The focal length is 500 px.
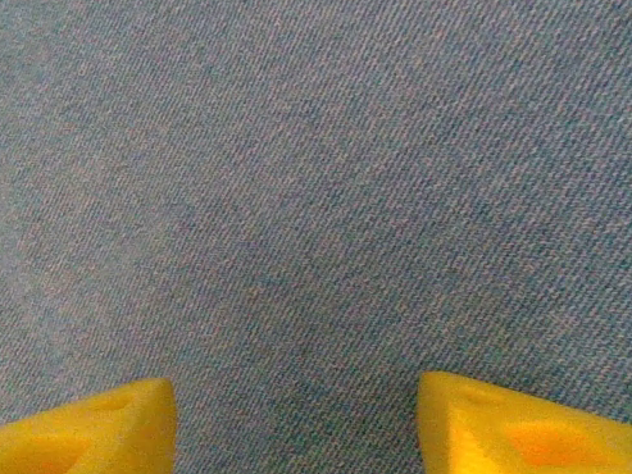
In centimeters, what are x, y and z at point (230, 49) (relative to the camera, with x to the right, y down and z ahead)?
(-1.9, -4.1, 10.8)

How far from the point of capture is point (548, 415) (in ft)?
0.243

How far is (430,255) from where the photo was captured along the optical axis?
0.099 m

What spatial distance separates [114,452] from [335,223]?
0.057 meters

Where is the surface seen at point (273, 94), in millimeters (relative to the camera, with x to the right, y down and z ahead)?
(-9, -30, 105)

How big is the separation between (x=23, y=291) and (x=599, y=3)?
0.138 m

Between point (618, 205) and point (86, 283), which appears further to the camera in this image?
point (86, 283)

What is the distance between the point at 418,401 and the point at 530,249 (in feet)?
0.114

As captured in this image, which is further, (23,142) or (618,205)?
(23,142)

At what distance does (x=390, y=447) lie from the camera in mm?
102

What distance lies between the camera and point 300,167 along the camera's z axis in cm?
10.4

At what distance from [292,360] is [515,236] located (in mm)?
50

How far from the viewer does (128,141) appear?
0.371ft

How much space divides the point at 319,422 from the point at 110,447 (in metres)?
0.050

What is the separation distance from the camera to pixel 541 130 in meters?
0.093

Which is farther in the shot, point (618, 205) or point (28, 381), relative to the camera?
point (28, 381)

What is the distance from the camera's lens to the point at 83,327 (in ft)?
0.384

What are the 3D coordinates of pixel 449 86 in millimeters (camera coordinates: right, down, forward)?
(25, -29, 96)

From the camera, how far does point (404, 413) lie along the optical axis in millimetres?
101

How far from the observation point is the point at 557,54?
0.301 feet
